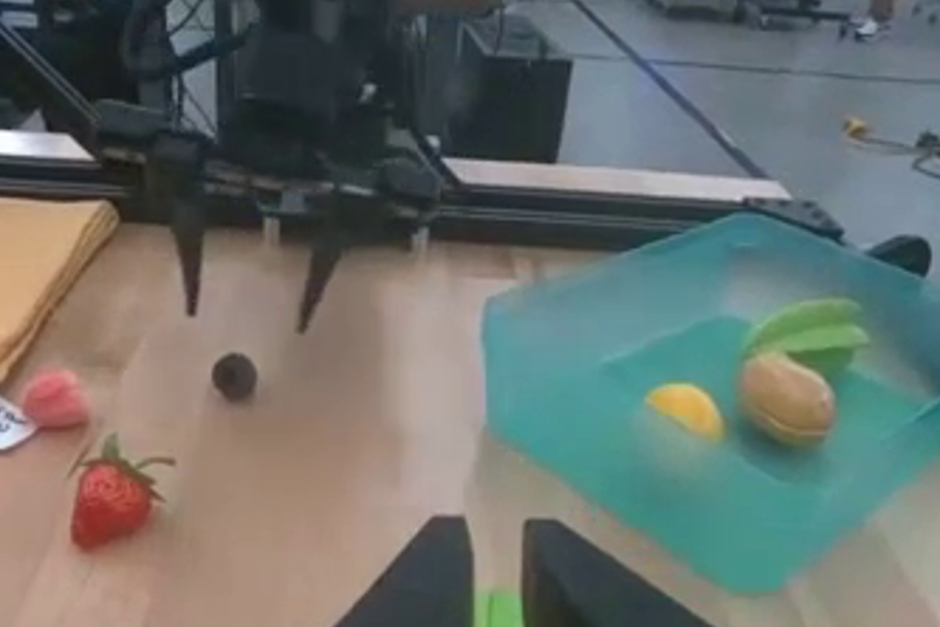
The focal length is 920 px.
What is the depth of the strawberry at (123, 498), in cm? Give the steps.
Real size ~ 3.1 cm
Endpoints: (77, 487), (151, 505)
Size in the image = sqrt((151 - 77)**2 + (505 - 487)**2) = 76 px
Depth = focal length * real size / size in the image = 920 * 3.1 / 76 = 37.5 cm
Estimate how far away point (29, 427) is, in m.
0.451
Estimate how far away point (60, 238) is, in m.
0.587
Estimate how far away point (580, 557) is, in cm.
9.0
